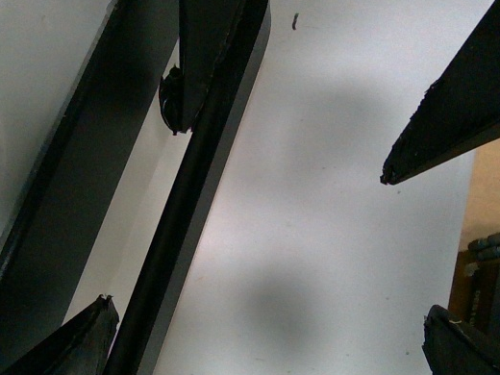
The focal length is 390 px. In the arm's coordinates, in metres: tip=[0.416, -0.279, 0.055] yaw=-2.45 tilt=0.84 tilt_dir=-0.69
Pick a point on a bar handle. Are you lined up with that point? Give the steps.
Bar handle: pixel (166, 245)
Where the gripper would land if lowered straight down: (285, 322)
Offset right in the image ≈ -0.026 m
Offset up in the image ≈ 0.014 m
Image right, in the arm's axes = (cos(yaw), sin(yaw)) = (cos(-2.45), sin(-2.45)) = (-0.770, -0.638)
Image up, in the arm's axes = (-sin(yaw), cos(yaw)) = (0.638, -0.770)
Move = offset right × image right + offset up × image up = -0.026 × (-0.770, -0.638) + 0.014 × (0.638, -0.770) = (0.029, 0.006) m
New position = tip + move = (0.416, -0.279) + (0.029, 0.006) = (0.445, -0.273) m
Length of the move = √(0.029² + 0.006²) = 0.030 m
Lined up (within 0.02 m)? 0.030 ≥ 0.02, so no
